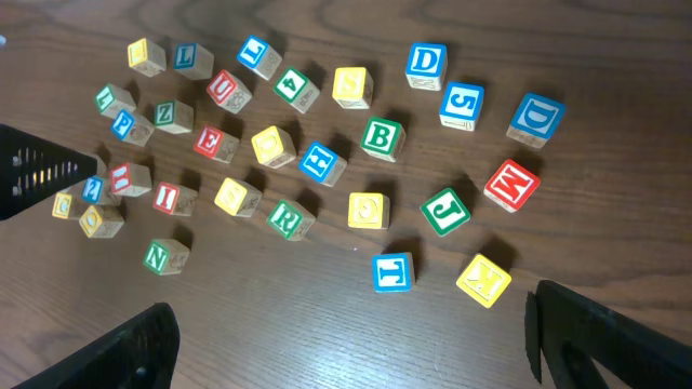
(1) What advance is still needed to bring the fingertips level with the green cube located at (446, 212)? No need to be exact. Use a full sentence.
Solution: Ignoring sideways offset, the green cube located at (446, 212) is ahead of the fingertips along the gripper's axis by 179 millimeters.
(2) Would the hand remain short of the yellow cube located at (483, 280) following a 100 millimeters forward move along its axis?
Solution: yes
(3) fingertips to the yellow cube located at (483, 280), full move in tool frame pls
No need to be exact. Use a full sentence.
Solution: Move the gripper 107 millimeters to the right, 100 millimeters down and 144 millimeters forward.
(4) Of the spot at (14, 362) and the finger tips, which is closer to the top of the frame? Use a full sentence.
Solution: The finger tips are nearer the top of the frame than the spot at (14, 362).
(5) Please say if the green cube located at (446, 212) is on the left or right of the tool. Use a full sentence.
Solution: With respect to the fingers, the green cube located at (446, 212) is located on the right.
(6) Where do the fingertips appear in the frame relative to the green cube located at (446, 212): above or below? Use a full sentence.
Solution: The fingertips appear below the green cube located at (446, 212) in the frame.
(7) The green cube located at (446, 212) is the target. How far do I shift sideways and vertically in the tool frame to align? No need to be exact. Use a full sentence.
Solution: It's 82 millimeters to the right and 60 millimeters down in the gripper's frame.
